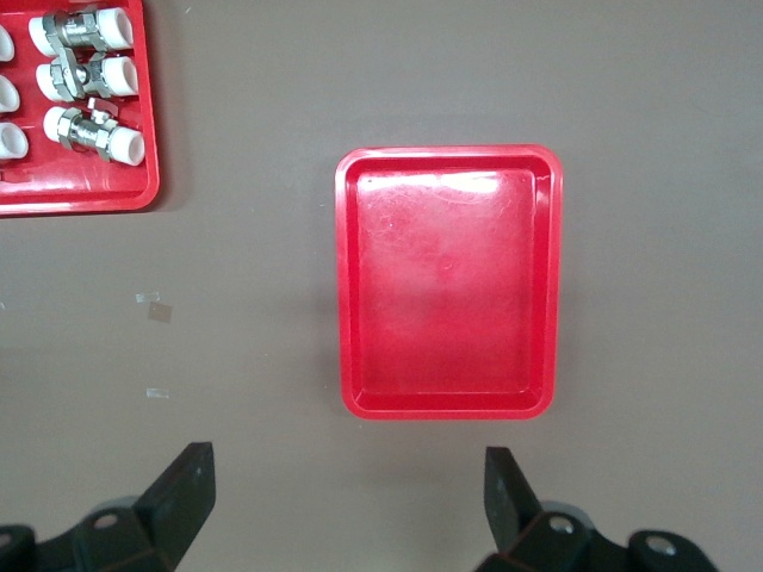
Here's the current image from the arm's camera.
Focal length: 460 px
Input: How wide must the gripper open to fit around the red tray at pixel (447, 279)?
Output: approx. 26.2 cm
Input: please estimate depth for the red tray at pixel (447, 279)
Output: approx. 57.7 cm
